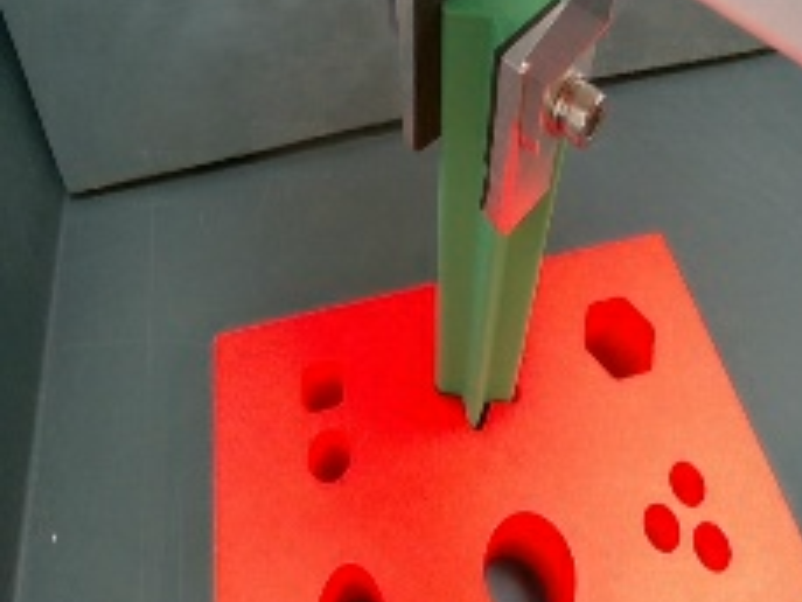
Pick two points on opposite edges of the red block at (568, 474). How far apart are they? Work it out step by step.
Physical size ≈ 23.5 cm
Opposite edges: (215, 474), (772, 474)
Size in pixels = 772 - 215 = 557 px
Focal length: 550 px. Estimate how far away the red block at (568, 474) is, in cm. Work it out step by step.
Depth = focal length * physical size / size in pixels = 550 * 23.5 / 557 = 23.2 cm
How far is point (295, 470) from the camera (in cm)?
22.7
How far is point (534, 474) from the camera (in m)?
0.230
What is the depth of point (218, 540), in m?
0.213
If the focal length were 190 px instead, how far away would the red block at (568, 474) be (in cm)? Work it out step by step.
Depth = focal length * physical size / size in pixels = 190 * 23.5 / 557 = 8.0 cm
